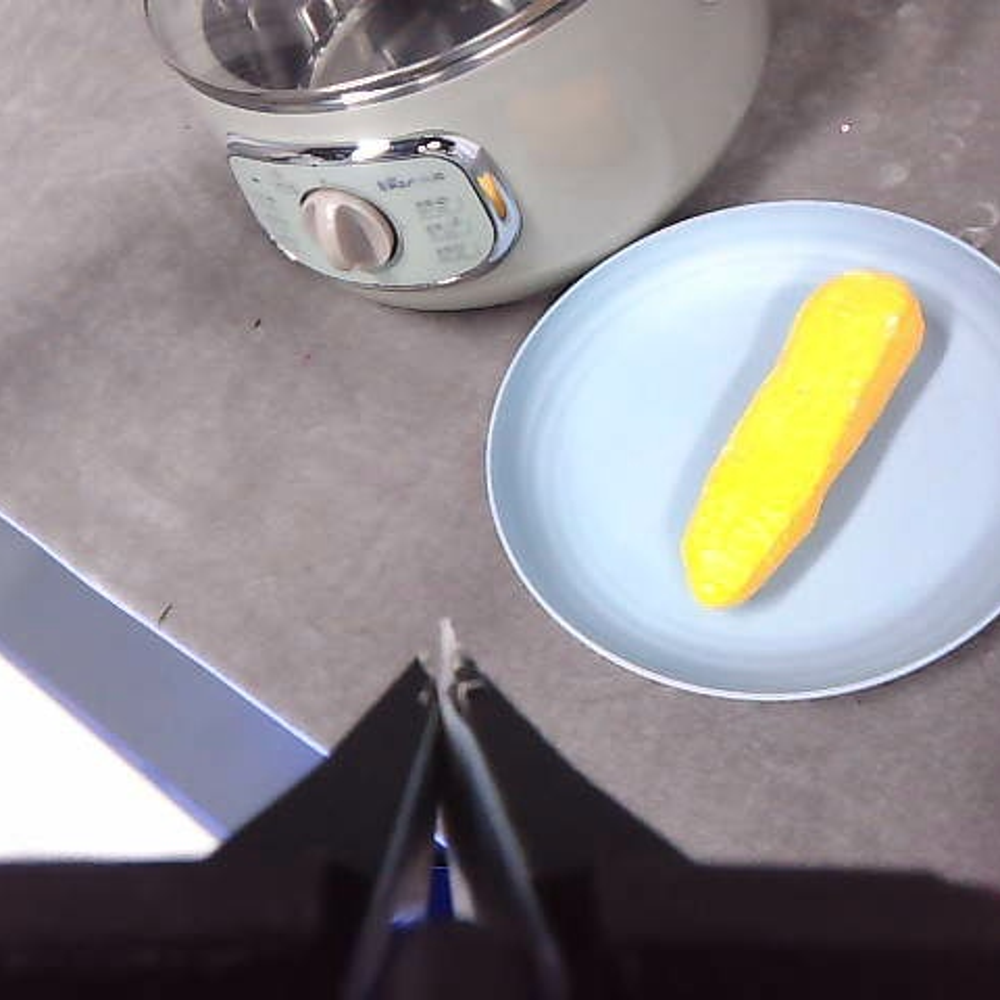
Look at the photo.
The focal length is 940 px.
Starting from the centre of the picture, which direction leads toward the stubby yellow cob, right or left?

Right.

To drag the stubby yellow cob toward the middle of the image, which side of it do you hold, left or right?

Left.

